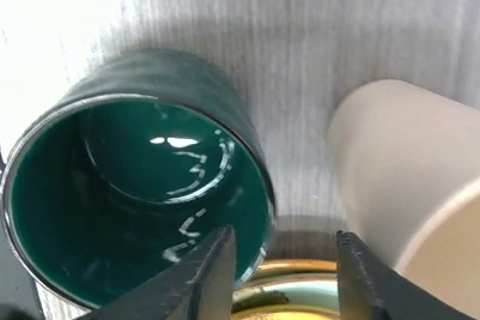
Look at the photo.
**Question:** Would the dark green mug be right of centre in a horizontally flipped copy of this image?
**Answer:** yes

**Question:** Sorting the image centre and the dark green mug by x descending, which comes first, the object or the centre?
**Answer:** the centre

